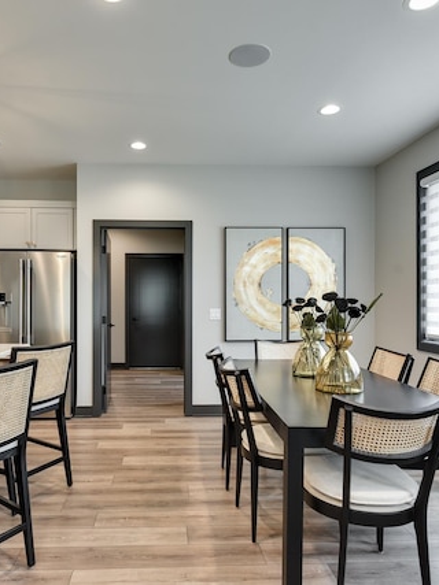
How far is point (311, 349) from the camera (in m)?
2.564
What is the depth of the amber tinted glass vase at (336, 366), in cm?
210.0
